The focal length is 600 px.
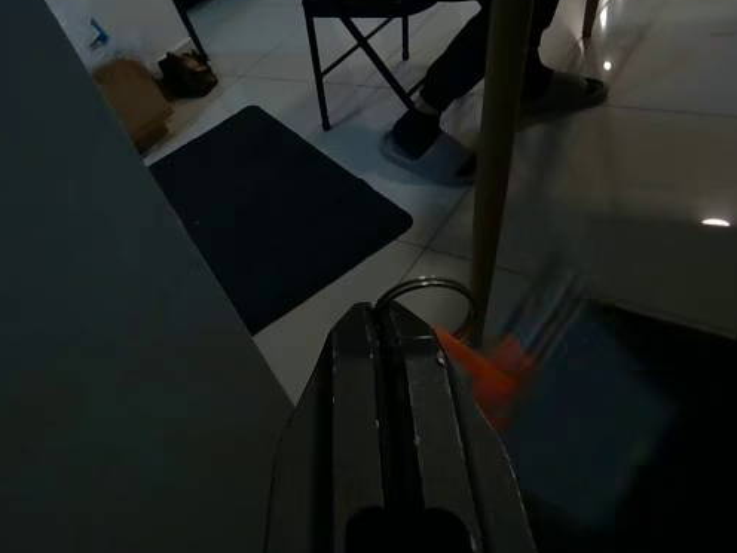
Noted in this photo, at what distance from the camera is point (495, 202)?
857mm

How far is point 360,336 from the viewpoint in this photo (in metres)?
0.094

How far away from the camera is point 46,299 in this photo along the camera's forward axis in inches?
13.27

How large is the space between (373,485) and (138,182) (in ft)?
1.097

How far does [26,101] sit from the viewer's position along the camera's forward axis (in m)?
0.298

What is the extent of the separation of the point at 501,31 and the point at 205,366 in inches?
20.10

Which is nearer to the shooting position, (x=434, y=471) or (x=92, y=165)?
(x=434, y=471)

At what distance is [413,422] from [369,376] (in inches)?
0.40

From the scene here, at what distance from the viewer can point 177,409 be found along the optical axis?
0.442 meters

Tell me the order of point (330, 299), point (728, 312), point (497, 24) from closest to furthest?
1. point (497, 24)
2. point (728, 312)
3. point (330, 299)

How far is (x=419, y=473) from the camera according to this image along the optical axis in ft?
0.234

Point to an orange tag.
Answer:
[486, 363]

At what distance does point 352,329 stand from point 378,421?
0.073 feet

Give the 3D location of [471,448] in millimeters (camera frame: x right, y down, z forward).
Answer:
(13, 21, 77)

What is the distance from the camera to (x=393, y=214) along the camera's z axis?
4.243 ft

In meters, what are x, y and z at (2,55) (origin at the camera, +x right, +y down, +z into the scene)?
(-0.181, -0.109, 0.283)

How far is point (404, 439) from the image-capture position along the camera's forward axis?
77mm

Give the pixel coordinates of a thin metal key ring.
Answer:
(427, 293)

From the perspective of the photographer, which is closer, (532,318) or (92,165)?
(92,165)
